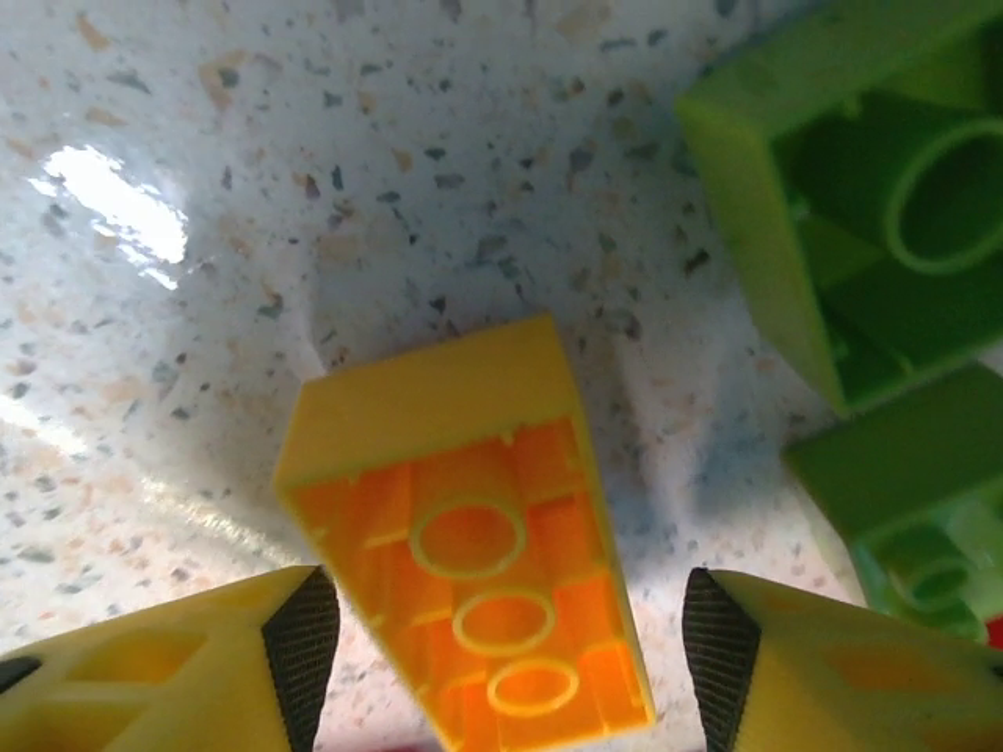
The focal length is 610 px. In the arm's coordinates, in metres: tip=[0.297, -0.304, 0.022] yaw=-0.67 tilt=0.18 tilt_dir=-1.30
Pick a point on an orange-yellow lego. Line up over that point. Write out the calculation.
Orange-yellow lego: pixel (470, 549)
Spot straight below the gripper: (509, 599)
Error right in the image: about -0.005 m
Error up in the image: about 0.026 m
Image right, in the arm's axes = (cos(yaw), sin(yaw)) = (cos(-0.67), sin(-0.67)) = (0.784, -0.621)
Image up, in the arm's axes = (-sin(yaw), cos(yaw)) = (0.621, 0.784)
Move = error right * image right + error up * image up = -0.005 * (0.784, -0.621) + 0.026 * (0.621, 0.784) = (0.012, 0.023) m
Target = tip + move = (0.297, -0.304) + (0.012, 0.023) = (0.309, -0.281) m
Length of the move = sqrt(0.012^2 + 0.023^2) = 0.026 m
Lined up before moving (within 0.02 m)? 0.026 >= 0.02, so no
